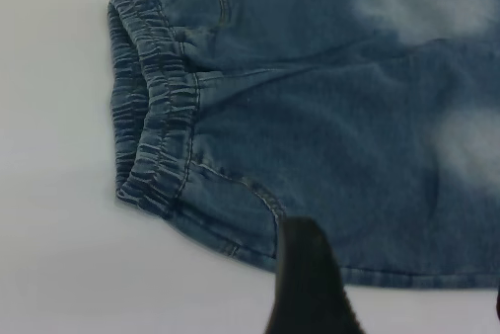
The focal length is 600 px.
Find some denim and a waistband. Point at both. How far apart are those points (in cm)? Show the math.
Denim: pixel (317, 82), depth: about 55.5 cm
Waistband: pixel (155, 94), depth: about 51.8 cm
Difference across the image: about 14.7 cm
Depth difference = 55.5 - 51.8 = 3.7 cm
Straight-line distance = sqrt(difference across the image^2 + depth difference^2) = sqrt(14.7^2 + 3.7^2) = 15.2 cm
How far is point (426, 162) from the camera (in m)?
0.520
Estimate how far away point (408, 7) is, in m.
0.659
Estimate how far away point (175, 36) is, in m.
0.574
